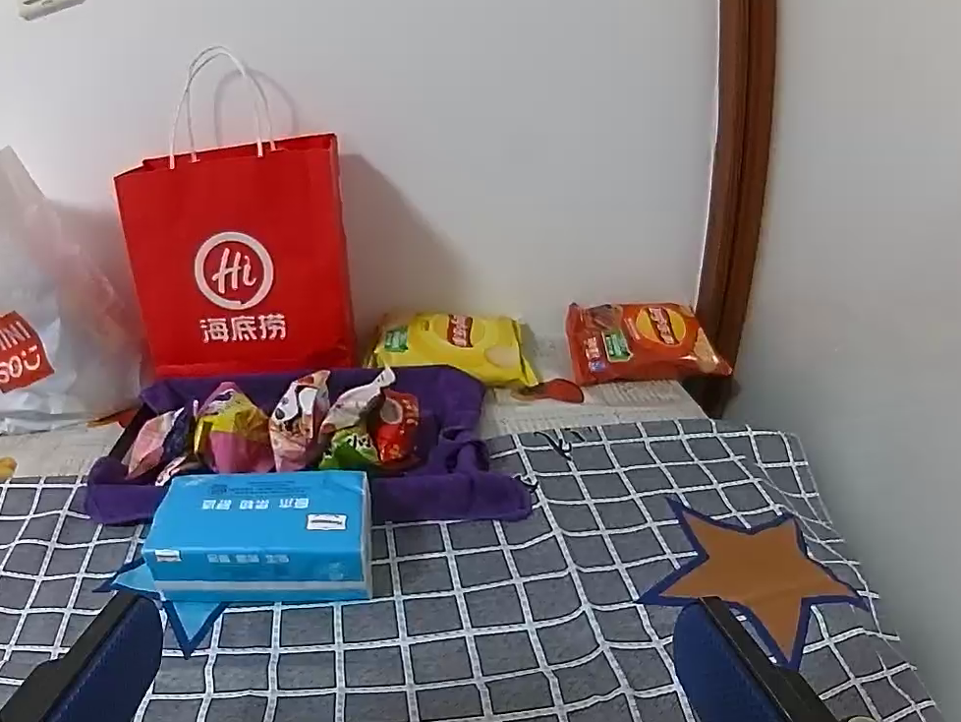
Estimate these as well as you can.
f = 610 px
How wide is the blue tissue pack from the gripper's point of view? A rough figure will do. 0.09m
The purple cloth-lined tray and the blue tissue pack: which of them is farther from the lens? The purple cloth-lined tray
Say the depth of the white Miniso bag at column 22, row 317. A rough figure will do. 0.54m
